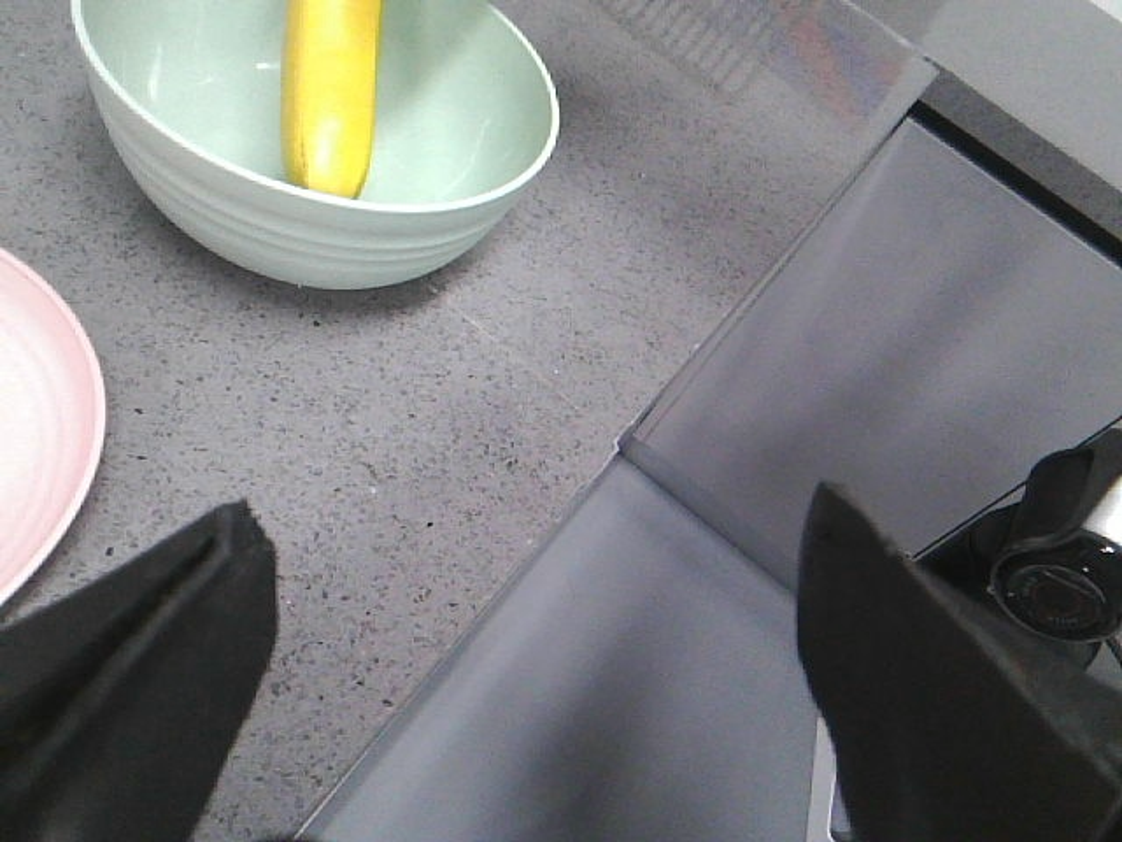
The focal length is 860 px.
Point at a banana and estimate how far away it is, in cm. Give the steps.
Pixel: (328, 65)
Edge pixels: (282, 94), (373, 99)
Span in pixels = √((373 − 282)² + (99 − 94)²) = 91 px
Physical span ≈ 4.0 cm
Distance from the camera = focal length × physical span ÷ span in pixels = 860 × 4.0 ÷ 91 = 37.8 cm
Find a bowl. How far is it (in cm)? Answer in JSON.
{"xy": [184, 71], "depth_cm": 40.1}
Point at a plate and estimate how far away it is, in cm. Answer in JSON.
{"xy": [53, 390], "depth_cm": 31.1}
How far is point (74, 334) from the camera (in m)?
0.32
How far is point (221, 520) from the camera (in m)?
0.09
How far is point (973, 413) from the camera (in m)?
1.06
